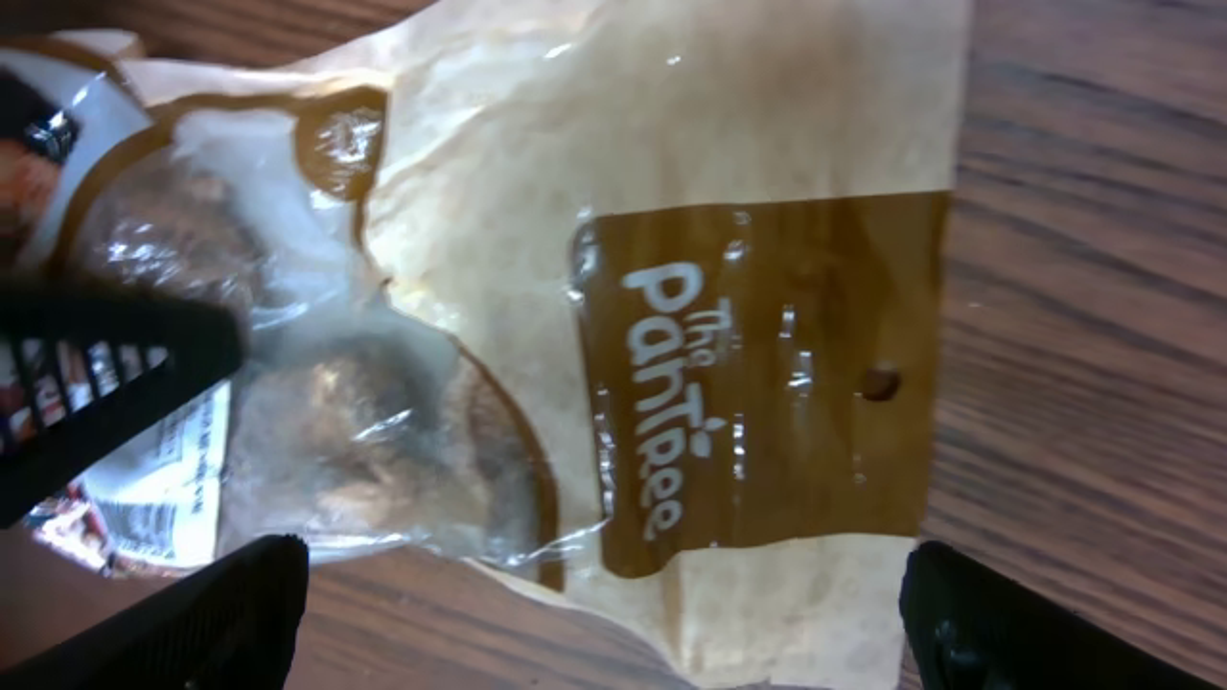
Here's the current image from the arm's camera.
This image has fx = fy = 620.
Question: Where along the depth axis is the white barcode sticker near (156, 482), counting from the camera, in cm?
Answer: 15.6

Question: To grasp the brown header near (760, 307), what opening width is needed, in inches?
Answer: 2.6

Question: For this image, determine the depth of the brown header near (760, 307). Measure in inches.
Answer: 4.5

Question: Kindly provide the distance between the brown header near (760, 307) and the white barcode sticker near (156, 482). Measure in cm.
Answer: 15.4

